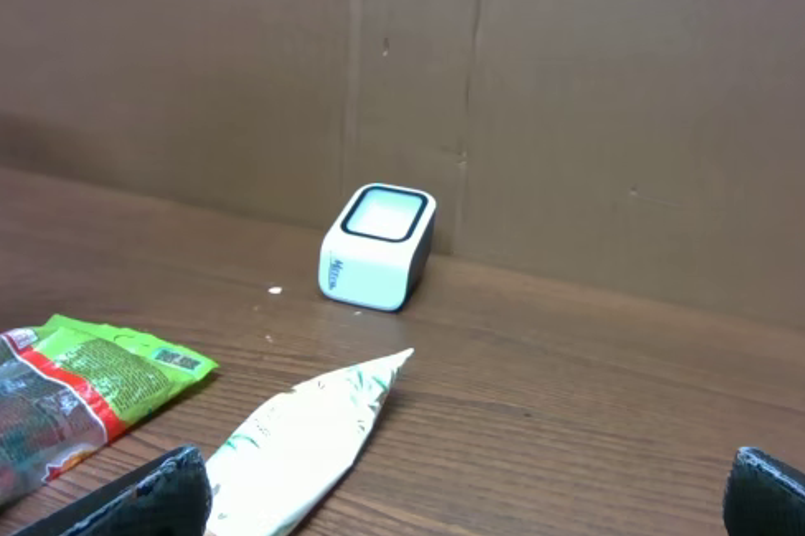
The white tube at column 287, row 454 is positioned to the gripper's left.
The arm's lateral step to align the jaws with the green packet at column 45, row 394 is twenty-five centimetres to the left.
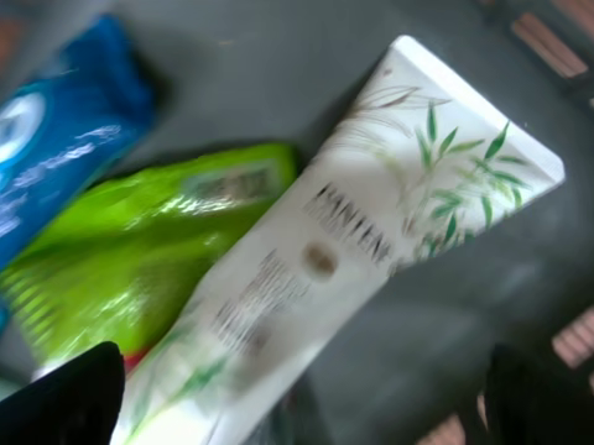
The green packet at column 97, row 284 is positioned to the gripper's left.
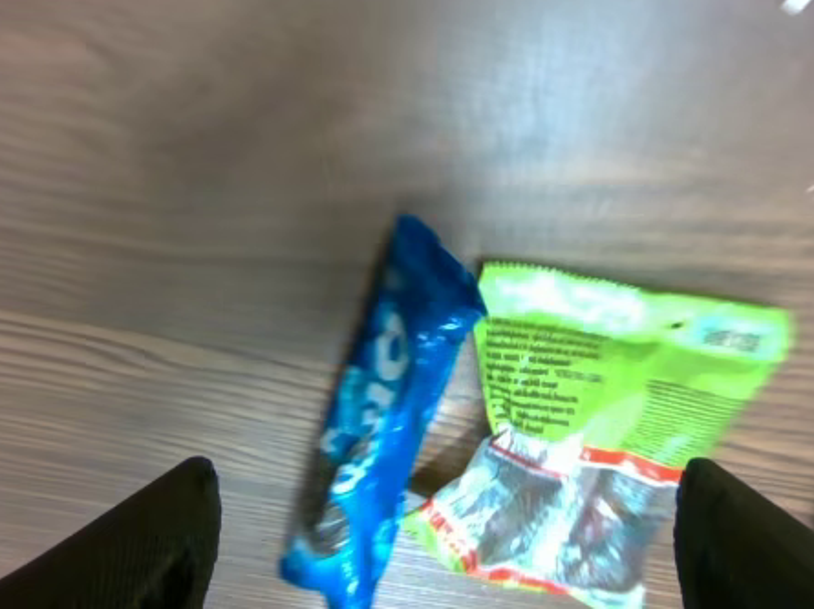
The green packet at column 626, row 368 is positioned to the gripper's right.
